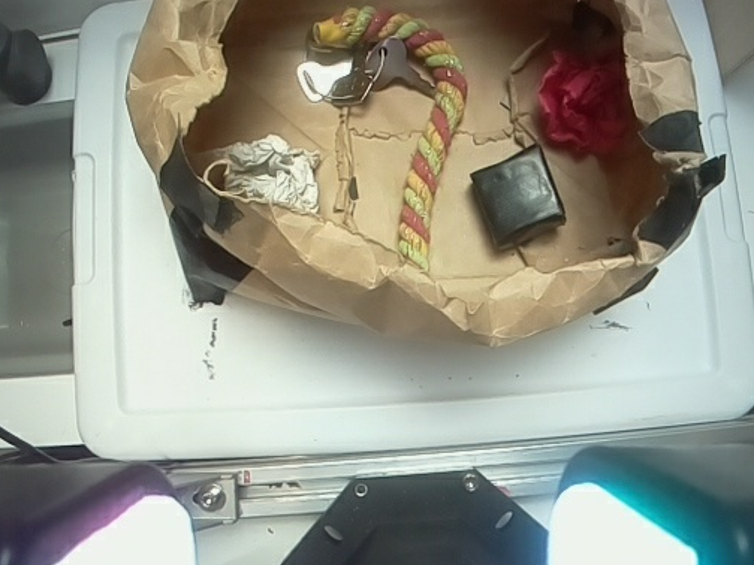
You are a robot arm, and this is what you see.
need width of the black box located at (518, 195)
[a] 6.1 centimeters
[b] 4.1 centimeters
-> b
i need the depth for the white lid located at (395, 380)
[a] 28.2 centimeters
[b] 57.0 centimeters
[c] 14.0 centimeters
[d] 6.9 centimeters
-> a
Give the depth of the flower located at (585, 100) relative to the camera.
[a] 15.8 centimeters
[b] 25.1 centimeters
[c] 10.0 centimeters
[d] 39.9 centimeters
-> b
